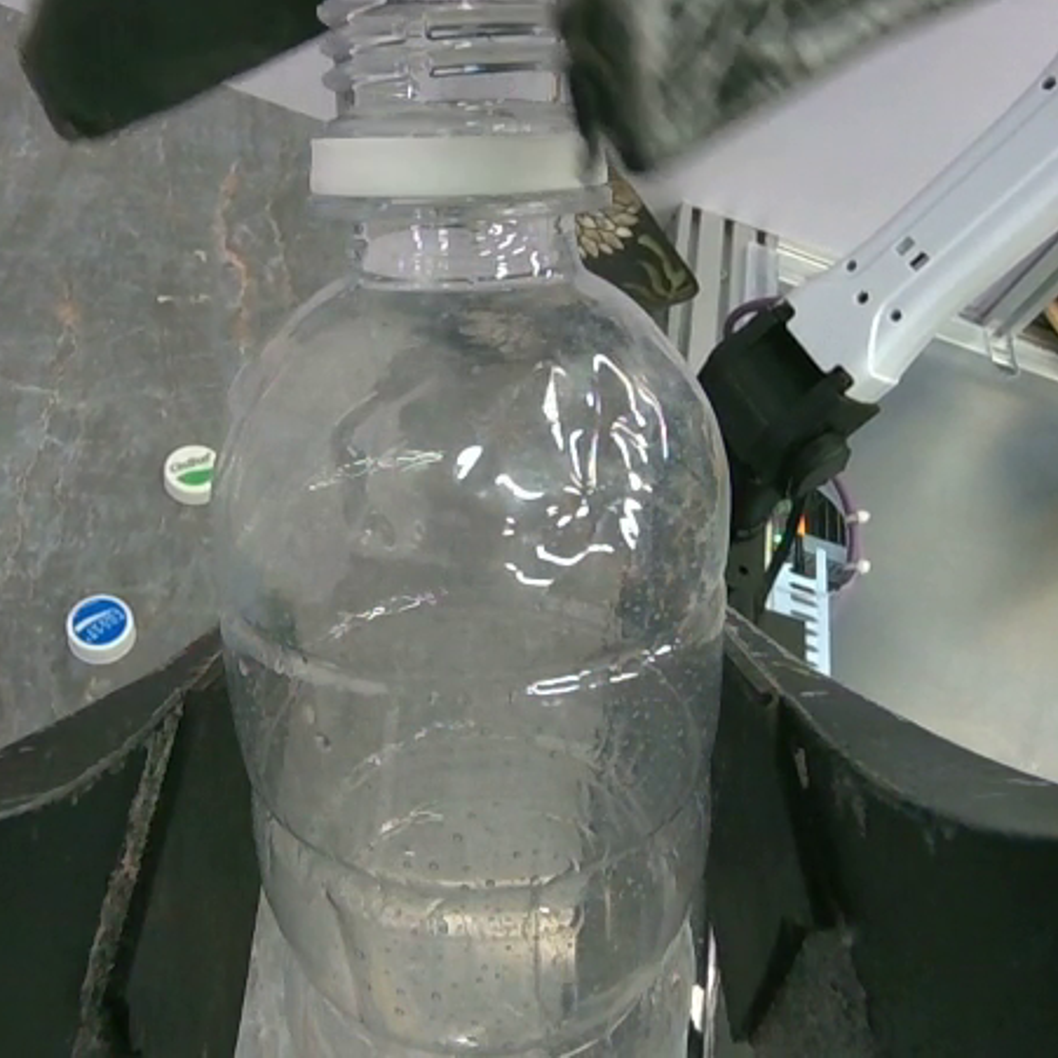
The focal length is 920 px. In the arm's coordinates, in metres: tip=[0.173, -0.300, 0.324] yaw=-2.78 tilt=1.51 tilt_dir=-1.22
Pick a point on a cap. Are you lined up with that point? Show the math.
Cap: at (102, 625)
Going straight down, the gripper lands at: (489, 612)
Error right in the image ≈ -0.125 m
Error up in the image ≈ 0.136 m
Image right, in the arm's axes = (cos(yaw), sin(yaw)) = (cos(-2.78), sin(-2.78)) = (-0.935, -0.354)
Image up, in the arm's axes = (-sin(yaw), cos(yaw)) = (0.354, -0.935)
Move = error right × image right + error up × image up = -0.125 × (-0.935, -0.354) + 0.136 × (0.354, -0.935) = (0.165, -0.083) m
Target = tip + move = (0.173, -0.300) + (0.165, -0.083) = (0.338, -0.383) m
Length of the move = √(0.165² + (-0.083)²) = 0.185 m
Lined up (within 0.02 m)? 0.185 ≥ 0.02, so no
